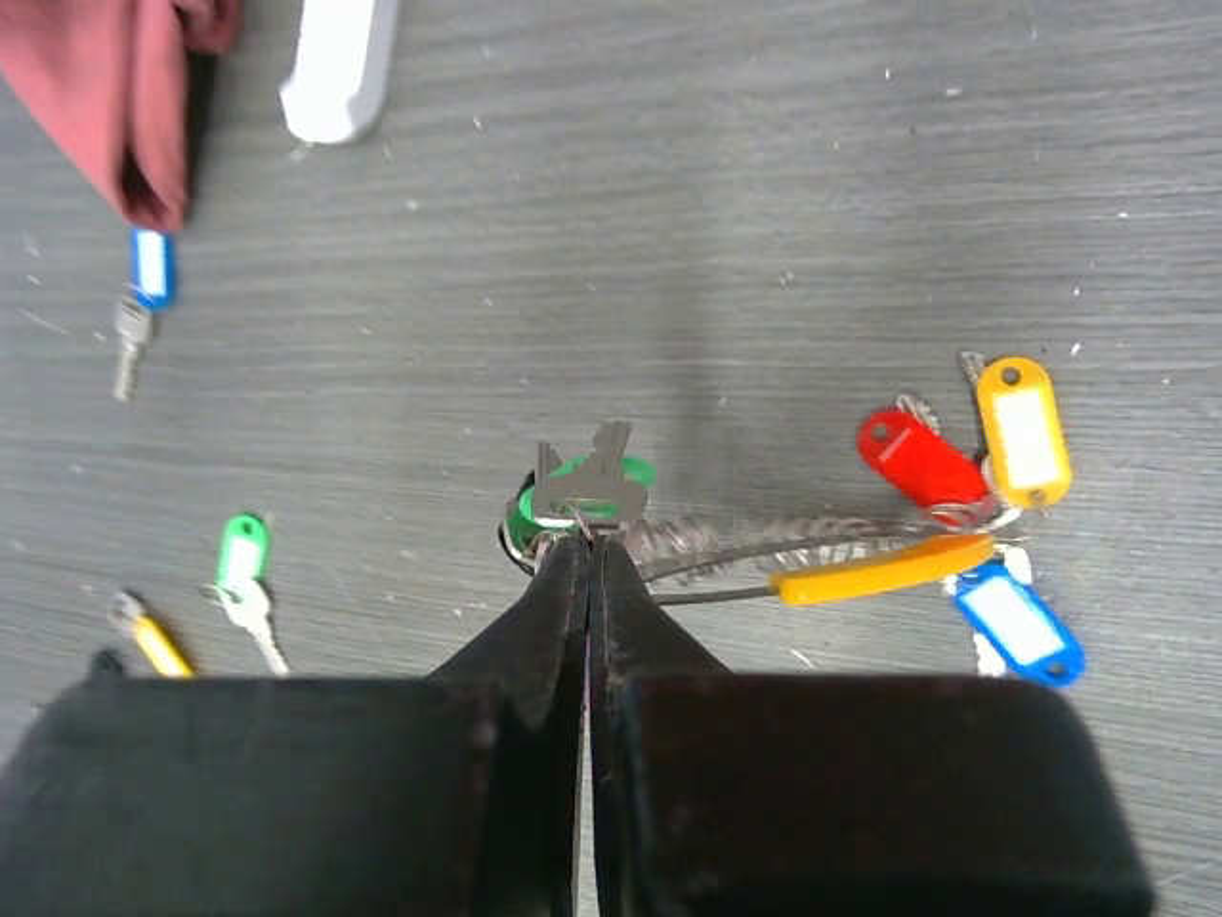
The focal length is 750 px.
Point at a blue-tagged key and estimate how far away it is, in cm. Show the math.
Location: (999, 606)
Edges: (969, 571), (1070, 683)
Span in the image = sqrt((1070 - 969)**2 + (683 - 571)**2) = 151 px
Physical span ~ 4.6 cm
Depth = focal length * physical span / span in the image = 750 * 4.6 / 151 = 22.8 cm
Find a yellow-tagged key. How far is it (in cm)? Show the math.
Location: (1016, 400)
Edges: (1008, 359), (1039, 506)
Span in the image = sqrt((1039 - 1008)**2 + (506 - 359)**2) = 150 px
Physical span ~ 4.8 cm
Depth = focal length * physical span / span in the image = 750 * 4.8 / 150 = 24.0 cm
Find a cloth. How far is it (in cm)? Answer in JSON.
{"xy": [96, 67], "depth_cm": 32.9}
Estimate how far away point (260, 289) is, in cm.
34.0
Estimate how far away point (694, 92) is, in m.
0.266
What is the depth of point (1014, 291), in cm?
23.8
